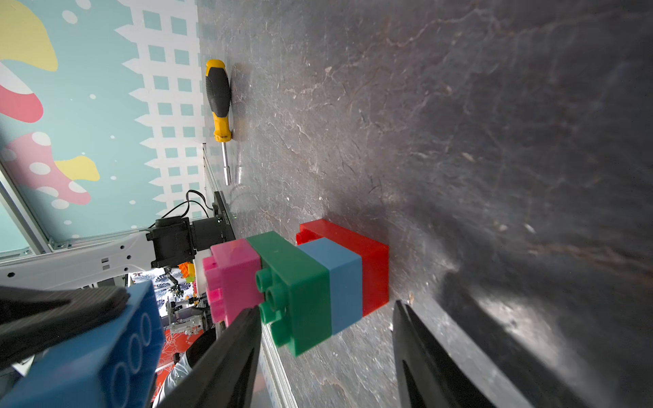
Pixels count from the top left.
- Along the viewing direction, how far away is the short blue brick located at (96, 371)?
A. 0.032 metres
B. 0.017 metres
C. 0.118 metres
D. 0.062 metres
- D
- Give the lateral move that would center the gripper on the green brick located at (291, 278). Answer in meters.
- 0.013 metres left
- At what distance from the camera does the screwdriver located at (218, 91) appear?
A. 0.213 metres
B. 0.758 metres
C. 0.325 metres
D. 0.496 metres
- C
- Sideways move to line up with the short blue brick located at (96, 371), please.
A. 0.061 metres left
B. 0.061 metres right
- A
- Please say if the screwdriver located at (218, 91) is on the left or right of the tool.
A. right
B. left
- B
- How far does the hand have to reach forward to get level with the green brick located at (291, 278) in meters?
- 0.008 metres
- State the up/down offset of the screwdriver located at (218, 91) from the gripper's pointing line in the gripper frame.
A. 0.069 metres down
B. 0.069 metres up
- B
